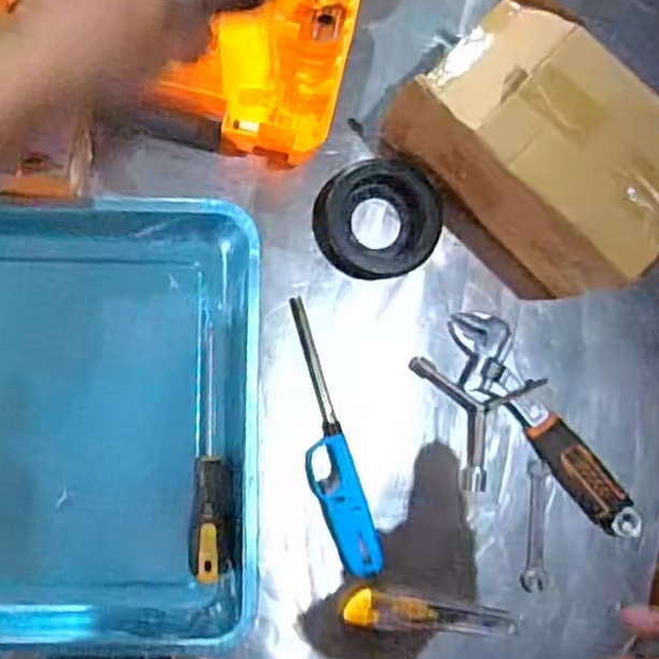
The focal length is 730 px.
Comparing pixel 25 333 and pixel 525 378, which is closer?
pixel 25 333

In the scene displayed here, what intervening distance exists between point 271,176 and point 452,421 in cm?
28.8

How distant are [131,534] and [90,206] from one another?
30.1cm

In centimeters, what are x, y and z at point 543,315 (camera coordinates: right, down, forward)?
(19.7, -1.1, 74.1)

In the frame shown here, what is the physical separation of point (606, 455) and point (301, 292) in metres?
0.328

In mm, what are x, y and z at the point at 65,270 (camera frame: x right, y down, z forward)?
(-246, -54, 651)

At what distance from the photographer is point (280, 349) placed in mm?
699

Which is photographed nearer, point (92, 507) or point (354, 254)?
point (92, 507)

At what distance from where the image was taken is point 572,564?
726 millimetres

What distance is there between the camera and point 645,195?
0.627 m

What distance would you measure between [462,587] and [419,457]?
12.5 centimetres

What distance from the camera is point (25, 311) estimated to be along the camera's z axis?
0.640 meters

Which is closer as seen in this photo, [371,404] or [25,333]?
[25,333]

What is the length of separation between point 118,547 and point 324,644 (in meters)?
0.212

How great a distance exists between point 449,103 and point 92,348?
0.377 meters

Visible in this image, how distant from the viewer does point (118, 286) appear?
0.660 meters

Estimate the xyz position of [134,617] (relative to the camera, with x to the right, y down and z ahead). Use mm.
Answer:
(-177, 261, 630)

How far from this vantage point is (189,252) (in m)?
0.662

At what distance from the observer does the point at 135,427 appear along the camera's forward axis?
25.94 inches

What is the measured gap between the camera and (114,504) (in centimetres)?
64.2

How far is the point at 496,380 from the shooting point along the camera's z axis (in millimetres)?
717
